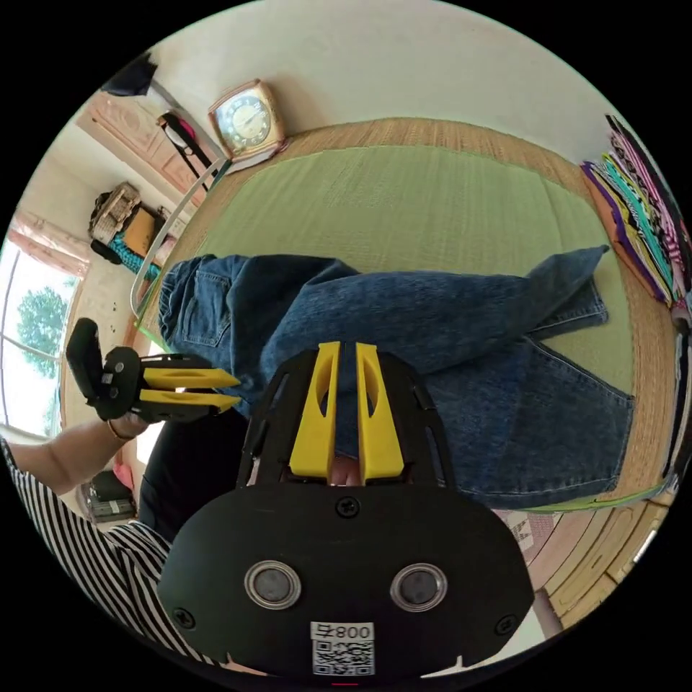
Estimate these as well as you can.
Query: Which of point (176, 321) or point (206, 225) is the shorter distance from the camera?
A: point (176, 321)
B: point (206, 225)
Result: A
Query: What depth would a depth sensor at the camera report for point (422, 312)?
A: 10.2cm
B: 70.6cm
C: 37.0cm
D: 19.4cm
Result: D
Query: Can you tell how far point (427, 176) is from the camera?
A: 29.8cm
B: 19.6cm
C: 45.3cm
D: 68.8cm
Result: A
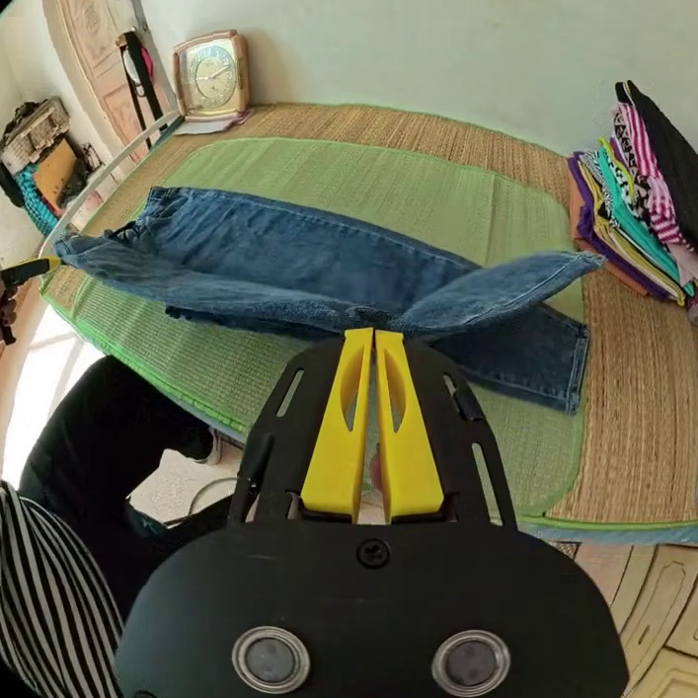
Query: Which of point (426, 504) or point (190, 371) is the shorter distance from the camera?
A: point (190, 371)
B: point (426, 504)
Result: B
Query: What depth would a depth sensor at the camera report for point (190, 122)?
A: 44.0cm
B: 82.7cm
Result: B
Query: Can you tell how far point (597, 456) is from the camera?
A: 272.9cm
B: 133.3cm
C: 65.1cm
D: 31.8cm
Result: D
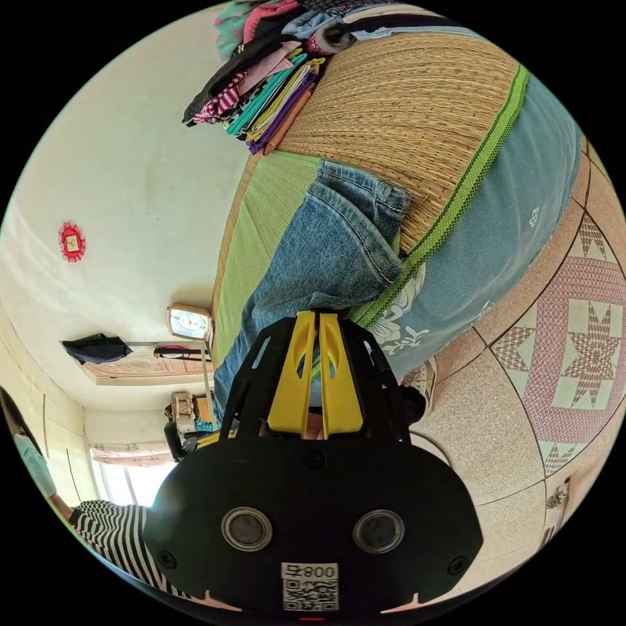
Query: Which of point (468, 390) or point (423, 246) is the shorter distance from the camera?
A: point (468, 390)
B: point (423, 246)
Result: B
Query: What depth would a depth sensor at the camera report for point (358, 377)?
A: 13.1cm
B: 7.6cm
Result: B
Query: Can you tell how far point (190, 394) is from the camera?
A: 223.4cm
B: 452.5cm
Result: A
